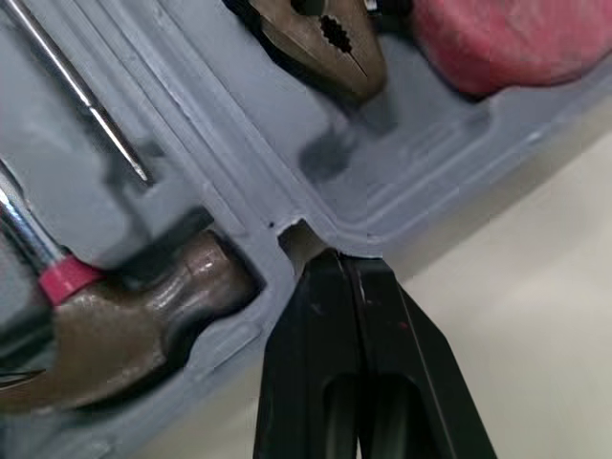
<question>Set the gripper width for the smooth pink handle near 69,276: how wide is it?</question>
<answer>Approx. 1.2 cm.</answer>
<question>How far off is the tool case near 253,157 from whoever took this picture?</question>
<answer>Approx. 8.8 cm.</answer>
